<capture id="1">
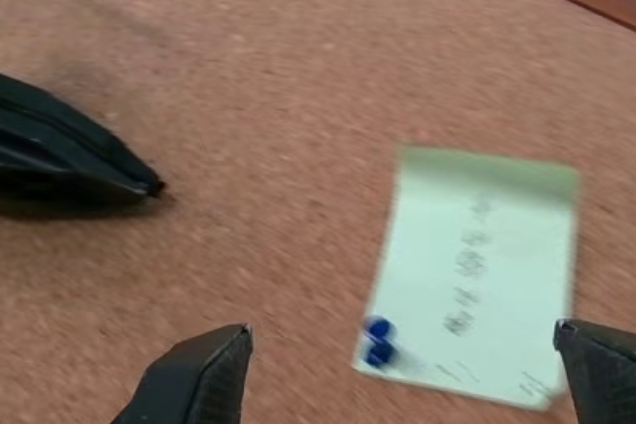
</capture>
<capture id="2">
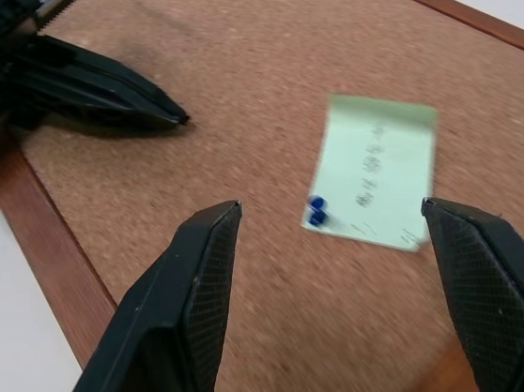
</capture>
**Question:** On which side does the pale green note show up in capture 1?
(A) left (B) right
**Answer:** B

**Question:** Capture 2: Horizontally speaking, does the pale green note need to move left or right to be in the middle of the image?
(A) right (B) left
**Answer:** B

